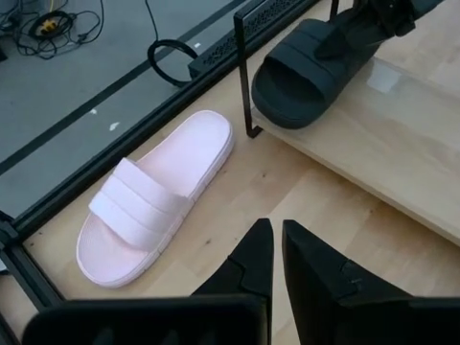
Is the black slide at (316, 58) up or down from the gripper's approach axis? It's up.
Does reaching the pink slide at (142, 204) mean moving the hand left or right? Should be left.
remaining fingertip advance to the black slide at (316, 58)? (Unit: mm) 271 mm along the approach axis.
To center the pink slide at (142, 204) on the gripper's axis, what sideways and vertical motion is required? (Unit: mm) Move 124 mm left and 86 mm down.
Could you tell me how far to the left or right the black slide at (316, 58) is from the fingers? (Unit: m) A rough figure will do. Should be 0.07 m right.
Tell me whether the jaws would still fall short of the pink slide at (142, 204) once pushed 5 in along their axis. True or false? True
